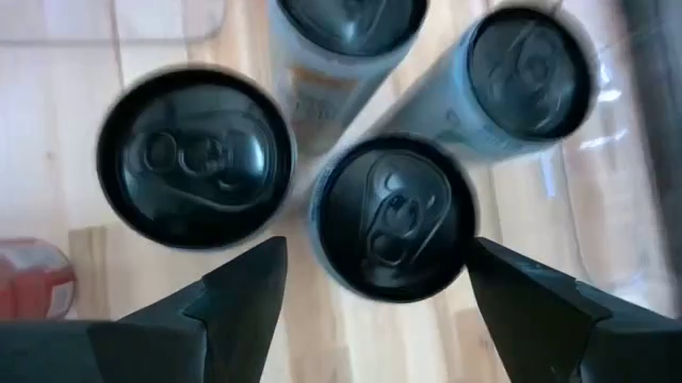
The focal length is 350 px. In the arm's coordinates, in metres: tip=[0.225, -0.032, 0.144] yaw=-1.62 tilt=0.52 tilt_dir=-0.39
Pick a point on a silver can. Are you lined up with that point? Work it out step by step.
Silver can: pixel (498, 101)
Going straight down, the gripper lands at: (379, 252)
Error right in the picture ≈ 0.043 m
Error up in the picture ≈ 0.052 m
Picture right, in the arm's axes = (cos(yaw), sin(yaw)) = (cos(-1.62), sin(-1.62)) = (-0.049, -0.999)
Picture up, in the arm's axes = (-sin(yaw), cos(yaw)) = (0.999, -0.049)
Move = error right × picture right + error up × picture up = 0.043 × (-0.049, -0.999) + 0.052 × (0.999, -0.049) = (0.050, -0.046) m
Target = tip + move = (0.225, -0.032) + (0.050, -0.046) = (0.275, -0.078) m
Distance to move = √(0.050² + (-0.046)²) = 0.068 m
Lined up (within 0.02 m)? 0.068 ≥ 0.02, so no
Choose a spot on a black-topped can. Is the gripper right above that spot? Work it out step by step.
Black-topped can: pixel (197, 144)
Going straight down, the gripper lands at: (379, 252)
Error right in the picture ≈ -0.056 m
Error up in the picture ≈ 0.031 m
Picture right, in the arm's axes = (cos(yaw), sin(yaw)) = (cos(-1.62), sin(-1.62)) = (-0.049, -0.999)
Picture up, in the arm's axes = (-sin(yaw), cos(yaw)) = (0.999, -0.049)
Move = error right × picture right + error up × picture up = -0.056 × (-0.049, -0.999) + 0.031 × (0.999, -0.049) = (0.034, 0.054) m
Target = tip + move = (0.225, -0.032) + (0.034, 0.054) = (0.259, 0.022) m
Distance to move = √(0.034² + 0.054²) = 0.064 m
Lined up (within 0.02 m)? 0.064 ≥ 0.02, so no
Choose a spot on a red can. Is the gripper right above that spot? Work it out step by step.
Red can: pixel (36, 269)
Going straight down, the gripper lands at: (379, 252)
Error right in the picture ≈ -0.164 m
Error up in the picture ≈ -0.014 m
Picture right, in the arm's axes = (cos(yaw), sin(yaw)) = (cos(-1.62), sin(-1.62)) = (-0.049, -0.999)
Picture up, in the arm's axes = (-sin(yaw), cos(yaw)) = (0.999, -0.049)
Move = error right × picture right + error up × picture up = -0.164 × (-0.049, -0.999) + (-0.014) × (0.999, -0.049) = (-0.006, 0.165) m
Target = tip + move = (0.225, -0.032) + (-0.006, 0.165) = (0.219, 0.133) m
Distance to move = √((-0.006)² + 0.165²) = 0.165 m
Lined up (within 0.02 m)? 0.165 ≥ 0.02, so no
